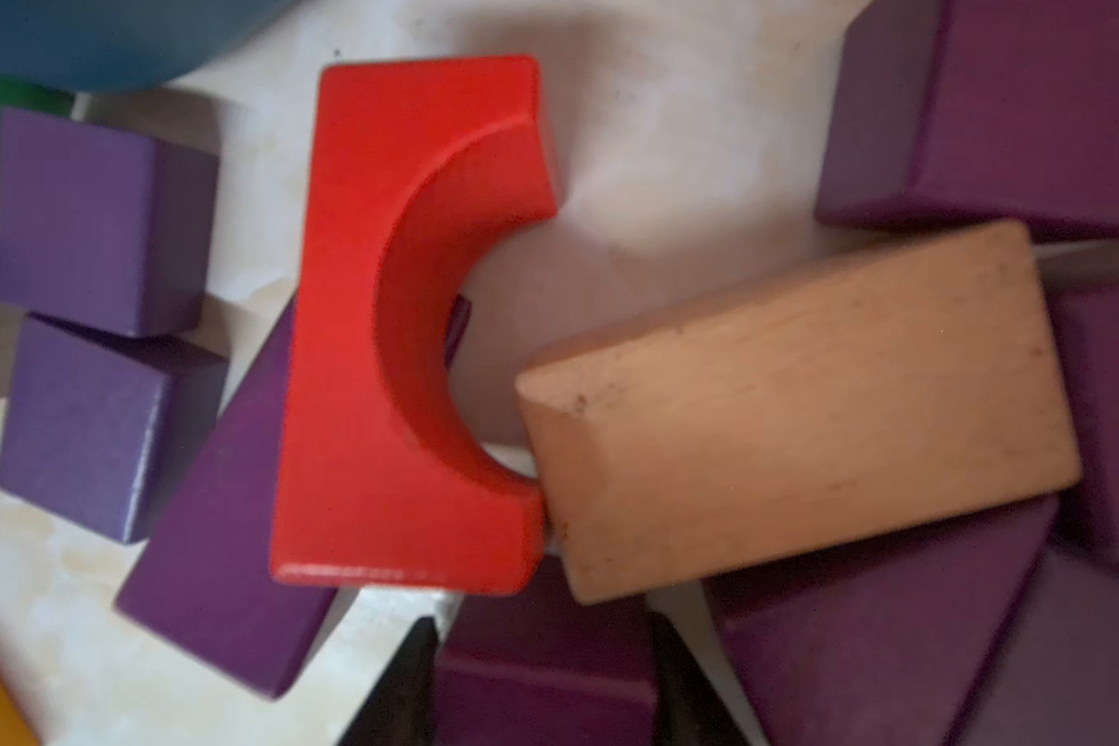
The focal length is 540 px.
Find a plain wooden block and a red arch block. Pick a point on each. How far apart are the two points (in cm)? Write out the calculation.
Plain wooden block: at (832, 403), depth ≈ 6.2 cm
Red arch block: at (399, 507), depth ≈ 5.7 cm
Offset in the image plane ≈ 5.0 cm
Depth offset = 6.2 − 5.7 = 0.5 cm
Straight-line distance = √(offset in the image plane² + depth offset²) = √(5.0² + 0.5²) = 5.0 cm
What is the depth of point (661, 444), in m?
0.065
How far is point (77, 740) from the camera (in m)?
0.114
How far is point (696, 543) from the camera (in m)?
0.065
